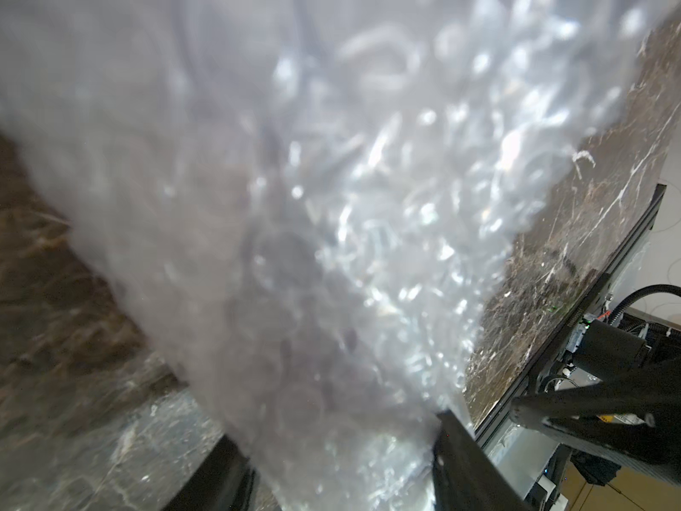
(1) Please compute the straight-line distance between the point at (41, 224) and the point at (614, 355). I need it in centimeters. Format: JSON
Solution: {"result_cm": 48.1}
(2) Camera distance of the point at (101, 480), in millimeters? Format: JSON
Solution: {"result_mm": 92}
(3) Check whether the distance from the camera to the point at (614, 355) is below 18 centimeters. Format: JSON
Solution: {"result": false}
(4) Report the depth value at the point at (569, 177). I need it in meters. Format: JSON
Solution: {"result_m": 0.227}
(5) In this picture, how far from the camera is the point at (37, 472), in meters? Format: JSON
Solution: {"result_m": 0.081}
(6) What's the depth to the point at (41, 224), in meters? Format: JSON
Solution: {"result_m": 0.066}
